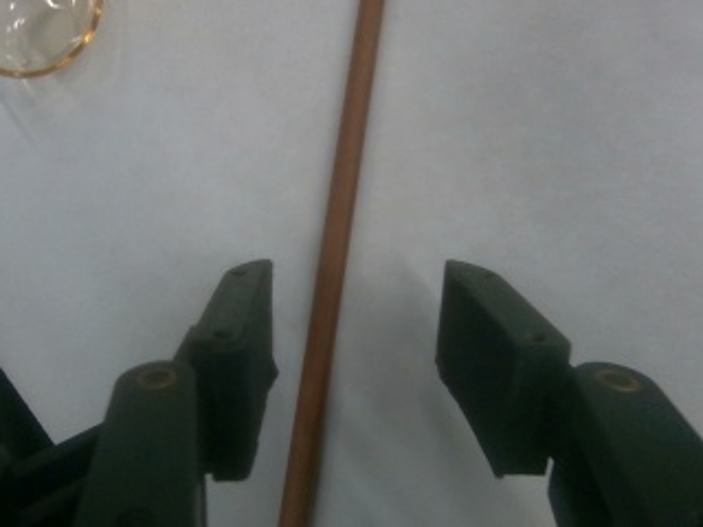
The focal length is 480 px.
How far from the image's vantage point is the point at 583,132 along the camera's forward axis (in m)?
0.126

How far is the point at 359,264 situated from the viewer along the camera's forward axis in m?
0.123

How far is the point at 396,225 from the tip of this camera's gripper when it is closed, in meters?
0.023

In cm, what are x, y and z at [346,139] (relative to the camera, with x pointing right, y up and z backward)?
(-0.2, 3.2, -12.3)

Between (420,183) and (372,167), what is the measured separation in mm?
13

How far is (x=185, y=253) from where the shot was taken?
0.397ft

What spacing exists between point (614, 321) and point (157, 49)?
13.7cm

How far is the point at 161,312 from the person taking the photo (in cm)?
12.0

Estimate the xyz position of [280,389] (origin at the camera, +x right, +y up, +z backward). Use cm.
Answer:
(-1.8, -3.2, -12.1)

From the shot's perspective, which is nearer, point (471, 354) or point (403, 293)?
point (471, 354)

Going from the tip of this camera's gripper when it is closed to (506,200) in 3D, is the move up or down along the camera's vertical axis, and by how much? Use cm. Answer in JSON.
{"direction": "up", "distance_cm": 2.2}

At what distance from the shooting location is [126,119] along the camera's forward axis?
12.1cm

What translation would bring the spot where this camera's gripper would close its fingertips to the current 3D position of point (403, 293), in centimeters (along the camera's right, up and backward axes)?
(1.3, -0.1, -1.0)

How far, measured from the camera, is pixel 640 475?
0.052m

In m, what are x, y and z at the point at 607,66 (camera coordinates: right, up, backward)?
(0.065, 0.050, -0.127)

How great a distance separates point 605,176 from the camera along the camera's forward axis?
12.6 centimetres

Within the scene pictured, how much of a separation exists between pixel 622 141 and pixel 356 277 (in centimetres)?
7.6

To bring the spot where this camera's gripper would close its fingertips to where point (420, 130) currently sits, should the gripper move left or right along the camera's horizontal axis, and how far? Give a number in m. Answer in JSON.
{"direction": "right", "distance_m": 0.018}

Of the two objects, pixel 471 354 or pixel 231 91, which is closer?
pixel 471 354

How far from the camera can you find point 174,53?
122 mm

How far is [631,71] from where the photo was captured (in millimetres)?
127

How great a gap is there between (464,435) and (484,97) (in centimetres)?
8.6

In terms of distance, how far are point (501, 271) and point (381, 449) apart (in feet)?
0.179

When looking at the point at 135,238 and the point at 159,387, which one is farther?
the point at 135,238

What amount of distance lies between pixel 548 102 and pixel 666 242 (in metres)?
0.046
